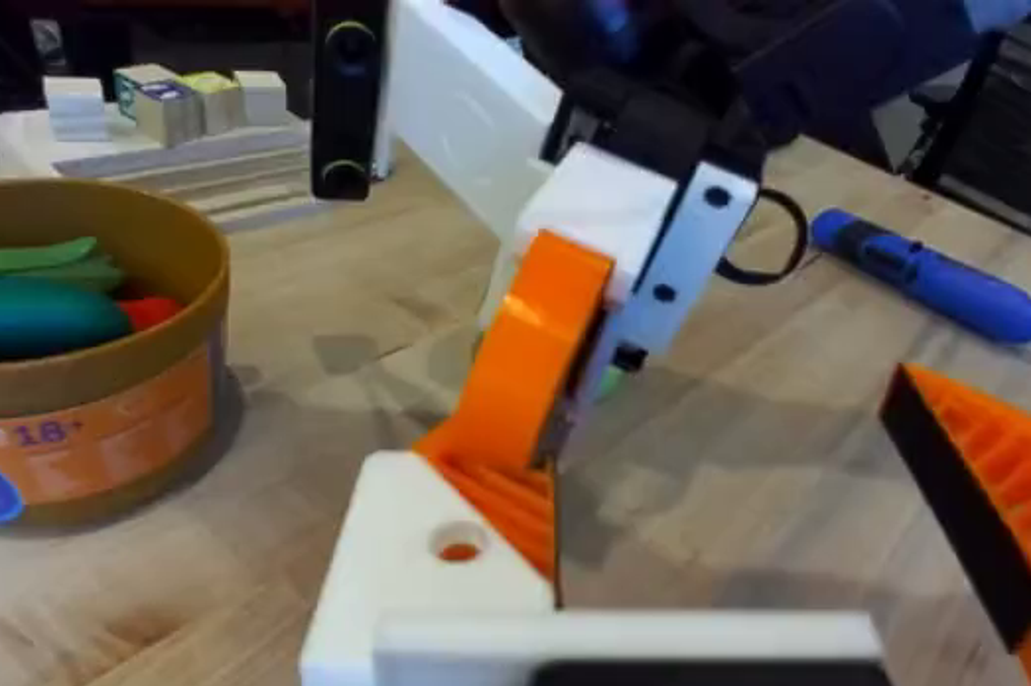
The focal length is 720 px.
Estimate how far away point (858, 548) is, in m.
0.39
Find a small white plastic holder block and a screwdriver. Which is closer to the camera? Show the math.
Small white plastic holder block: at (73, 95), depth ≈ 43.6 cm
Screwdriver: at (945, 284), depth ≈ 59.8 cm
Compare the depths: 43.6 < 59.8
Closer: small white plastic holder block
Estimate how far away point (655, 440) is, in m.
0.42
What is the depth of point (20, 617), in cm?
27.0
